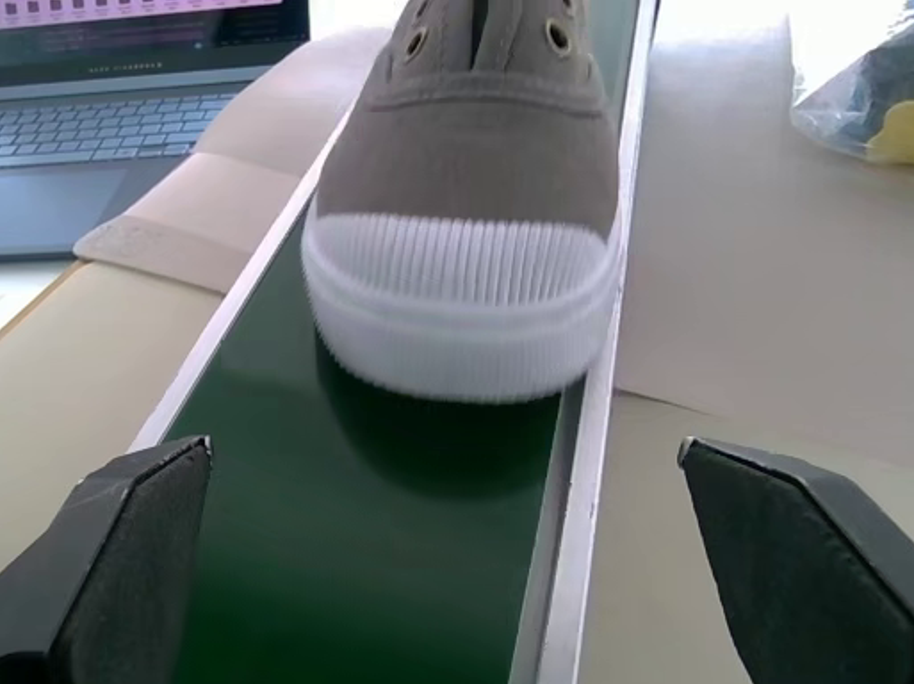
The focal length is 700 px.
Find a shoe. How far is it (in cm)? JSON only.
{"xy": [460, 252], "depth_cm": 12.8}
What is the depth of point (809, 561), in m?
0.074
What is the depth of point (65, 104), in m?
0.572
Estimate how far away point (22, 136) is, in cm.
54.1
